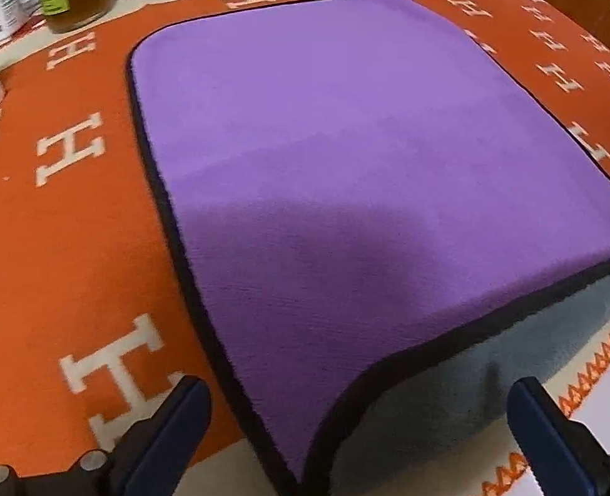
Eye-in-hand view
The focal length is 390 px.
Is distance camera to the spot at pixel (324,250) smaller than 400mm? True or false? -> True.
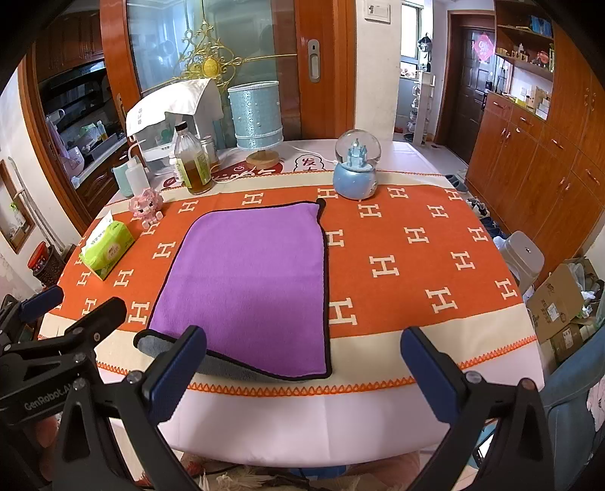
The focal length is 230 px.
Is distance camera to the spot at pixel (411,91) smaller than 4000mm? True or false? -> True.
